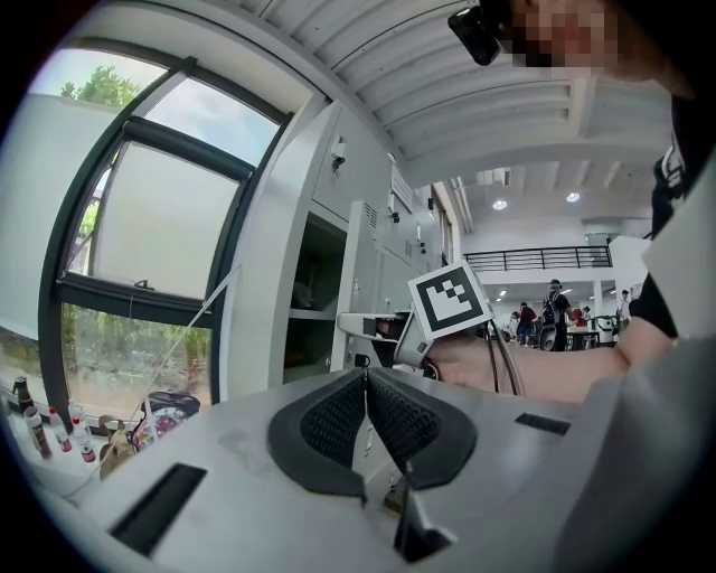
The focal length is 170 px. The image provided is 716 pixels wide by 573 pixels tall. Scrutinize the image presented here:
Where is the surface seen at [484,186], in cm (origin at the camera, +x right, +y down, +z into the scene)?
(378.3, -302.9, 400.6)

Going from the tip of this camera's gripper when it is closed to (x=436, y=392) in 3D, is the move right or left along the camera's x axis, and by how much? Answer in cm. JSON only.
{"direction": "right", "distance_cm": 3.0}

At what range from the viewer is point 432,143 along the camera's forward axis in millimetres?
1371

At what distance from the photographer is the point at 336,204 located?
0.397 metres

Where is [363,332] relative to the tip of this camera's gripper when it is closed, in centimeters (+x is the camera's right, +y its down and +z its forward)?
(-0.4, 0.8, 10.4)

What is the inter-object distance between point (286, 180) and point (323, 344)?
55.7 centimetres

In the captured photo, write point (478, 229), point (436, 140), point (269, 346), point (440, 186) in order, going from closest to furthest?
point (269, 346)
point (436, 140)
point (440, 186)
point (478, 229)

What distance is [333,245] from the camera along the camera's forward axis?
1.738ft

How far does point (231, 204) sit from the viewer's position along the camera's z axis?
790mm

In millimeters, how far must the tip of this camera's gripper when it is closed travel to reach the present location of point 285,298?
238

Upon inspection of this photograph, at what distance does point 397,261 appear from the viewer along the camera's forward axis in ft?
2.095

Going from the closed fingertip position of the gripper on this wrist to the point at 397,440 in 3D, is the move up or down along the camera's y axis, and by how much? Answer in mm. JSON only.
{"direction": "down", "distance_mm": 31}

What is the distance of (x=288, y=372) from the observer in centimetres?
50.1

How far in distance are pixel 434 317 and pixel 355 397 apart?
0.102 m

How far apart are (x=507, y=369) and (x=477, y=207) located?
721.4cm

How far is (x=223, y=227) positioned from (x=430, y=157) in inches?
78.87

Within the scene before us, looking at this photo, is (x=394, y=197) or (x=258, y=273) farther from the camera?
(x=394, y=197)

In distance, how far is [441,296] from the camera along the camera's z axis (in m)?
0.155

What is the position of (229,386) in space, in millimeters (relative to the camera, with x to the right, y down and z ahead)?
(-461, 357, 458)

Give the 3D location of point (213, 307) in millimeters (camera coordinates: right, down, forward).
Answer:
(-714, 104, 666)

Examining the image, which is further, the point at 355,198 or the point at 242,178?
the point at 242,178

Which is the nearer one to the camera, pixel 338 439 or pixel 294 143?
pixel 338 439

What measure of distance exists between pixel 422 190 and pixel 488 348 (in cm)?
286.8

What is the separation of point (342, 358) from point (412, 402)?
0.606 ft

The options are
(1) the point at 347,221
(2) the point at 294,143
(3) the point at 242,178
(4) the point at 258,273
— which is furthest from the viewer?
(3) the point at 242,178

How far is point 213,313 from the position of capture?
660mm

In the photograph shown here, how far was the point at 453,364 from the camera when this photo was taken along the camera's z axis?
0.159 meters
